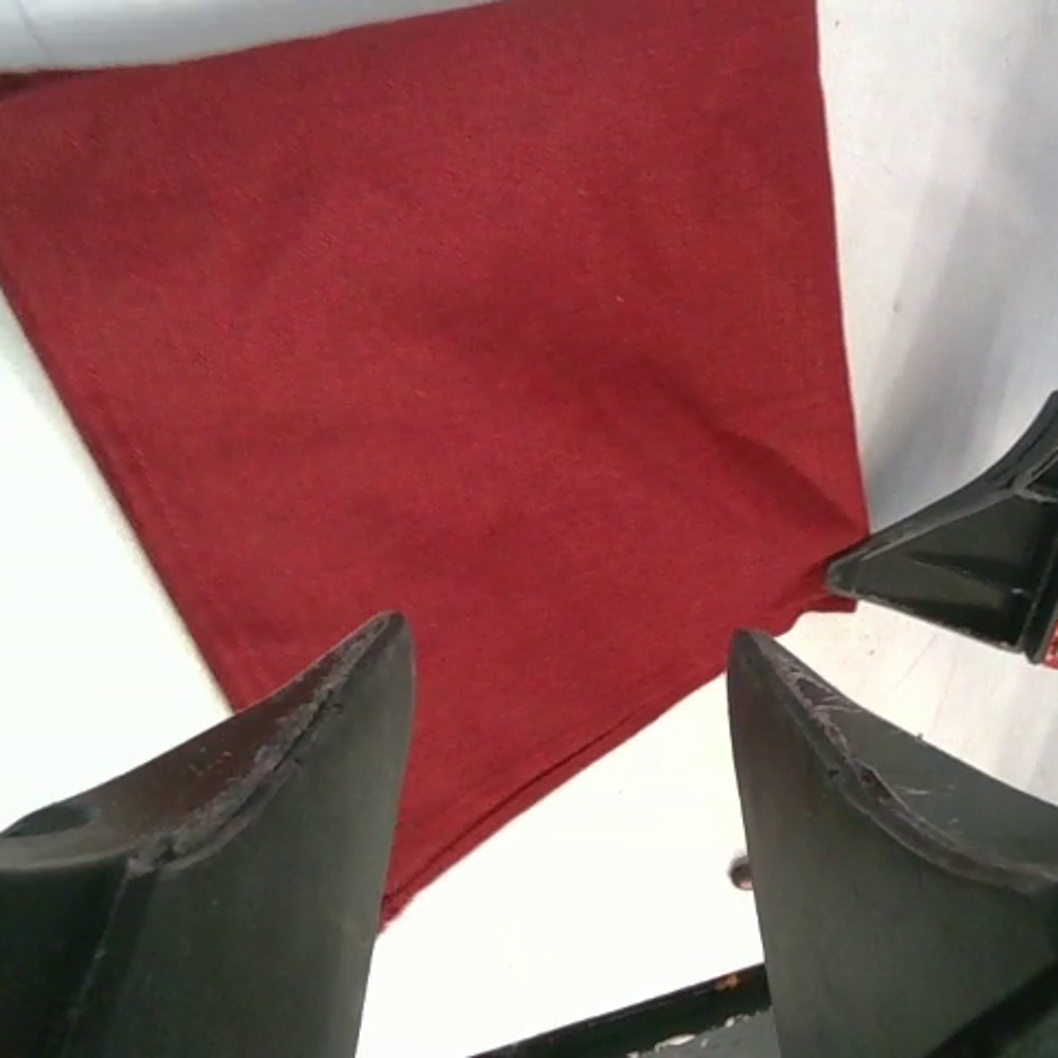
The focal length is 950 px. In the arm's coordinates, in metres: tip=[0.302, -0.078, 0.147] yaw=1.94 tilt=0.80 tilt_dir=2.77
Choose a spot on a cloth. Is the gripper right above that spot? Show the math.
Cloth: at (411, 258)
Spot straight below the gripper: (283, 468)
Gap right in the picture ≈ 0.041 m
Gap up in the picture ≈ 0.053 m
Picture right, in the arm's axes = (cos(yaw), sin(yaw)) = (cos(1.94), sin(1.94)) = (-0.361, 0.933)
Picture up, in the arm's axes = (-sin(yaw), cos(yaw)) = (-0.933, -0.361)
Move = gap right × picture right + gap up × picture up = 0.041 × (-0.361, 0.933) + 0.053 × (-0.933, -0.361) = (-0.064, 0.019) m
Target = tip + move = (0.302, -0.078) + (-0.064, 0.019) = (0.238, -0.059) m
Length of the move = √((-0.064)² + 0.019²) = 0.067 m
Lined up (within 0.02 m)? 0.067 ≥ 0.02, so no
